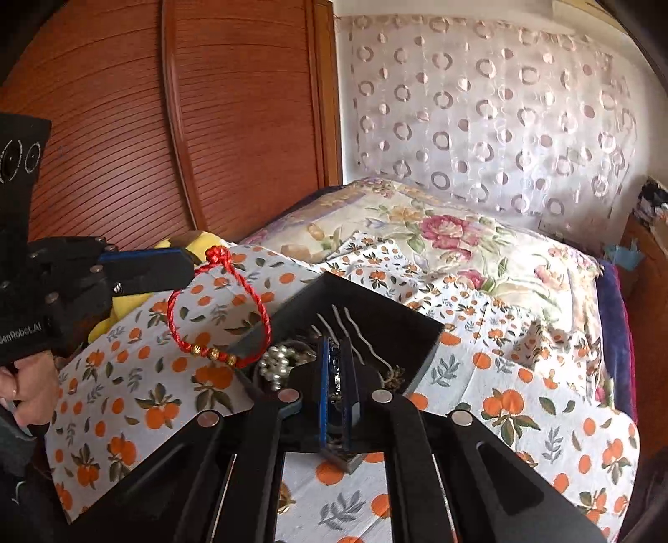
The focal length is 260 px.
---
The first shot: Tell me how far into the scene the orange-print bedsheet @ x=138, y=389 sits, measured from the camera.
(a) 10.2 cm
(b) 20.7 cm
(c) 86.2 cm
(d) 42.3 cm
b
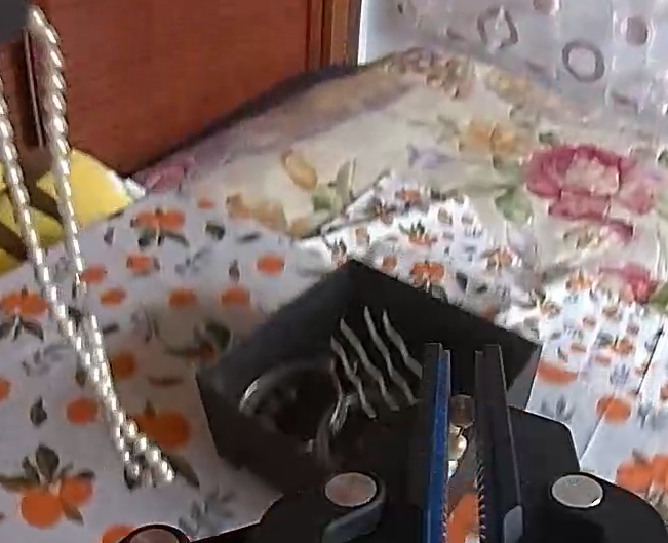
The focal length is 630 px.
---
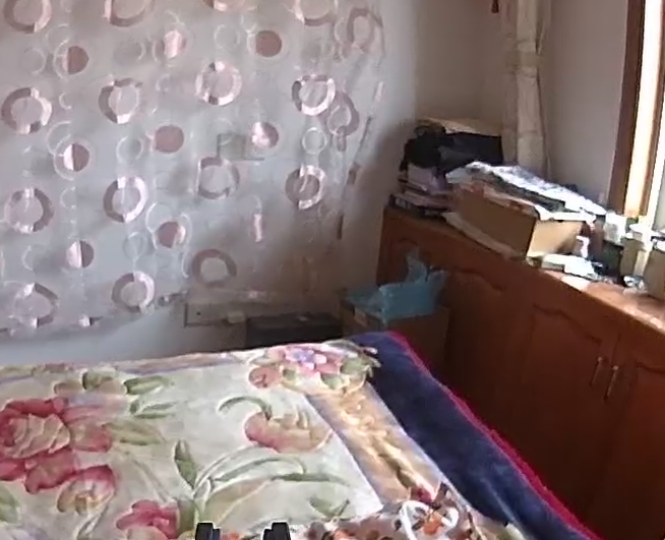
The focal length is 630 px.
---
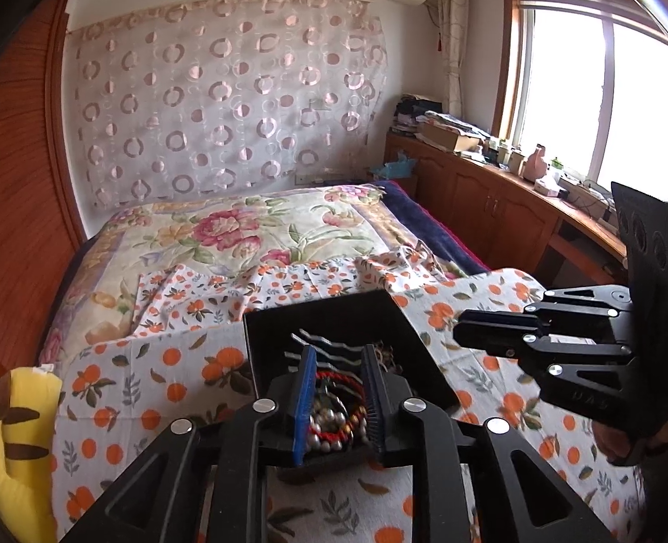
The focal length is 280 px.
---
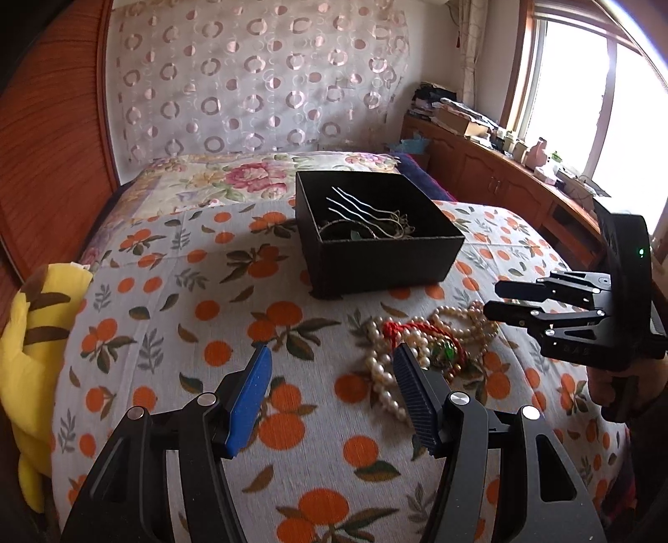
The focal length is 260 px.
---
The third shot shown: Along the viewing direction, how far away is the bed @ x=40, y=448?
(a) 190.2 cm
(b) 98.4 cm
b
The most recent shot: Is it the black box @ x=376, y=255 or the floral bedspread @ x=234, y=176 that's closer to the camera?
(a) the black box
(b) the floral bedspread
a
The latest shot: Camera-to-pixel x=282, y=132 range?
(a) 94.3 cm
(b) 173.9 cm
b
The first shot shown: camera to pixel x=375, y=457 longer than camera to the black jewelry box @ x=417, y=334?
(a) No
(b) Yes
a
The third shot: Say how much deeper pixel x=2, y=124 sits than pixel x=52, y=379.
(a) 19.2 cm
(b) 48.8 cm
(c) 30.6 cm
b
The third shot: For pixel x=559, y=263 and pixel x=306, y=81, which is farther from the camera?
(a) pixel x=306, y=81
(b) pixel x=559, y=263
a
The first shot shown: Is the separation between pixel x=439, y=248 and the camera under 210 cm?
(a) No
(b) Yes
b
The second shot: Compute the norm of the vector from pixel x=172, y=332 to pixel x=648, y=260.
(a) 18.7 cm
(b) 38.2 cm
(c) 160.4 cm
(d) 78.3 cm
d
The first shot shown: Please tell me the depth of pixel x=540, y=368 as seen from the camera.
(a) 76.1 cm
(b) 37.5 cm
b
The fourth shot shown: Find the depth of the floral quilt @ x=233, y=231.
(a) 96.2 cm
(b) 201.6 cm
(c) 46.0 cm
a
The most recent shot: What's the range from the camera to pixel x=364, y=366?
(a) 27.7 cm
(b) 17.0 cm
b
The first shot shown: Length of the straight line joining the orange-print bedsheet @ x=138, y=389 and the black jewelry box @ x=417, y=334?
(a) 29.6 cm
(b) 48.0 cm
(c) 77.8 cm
a
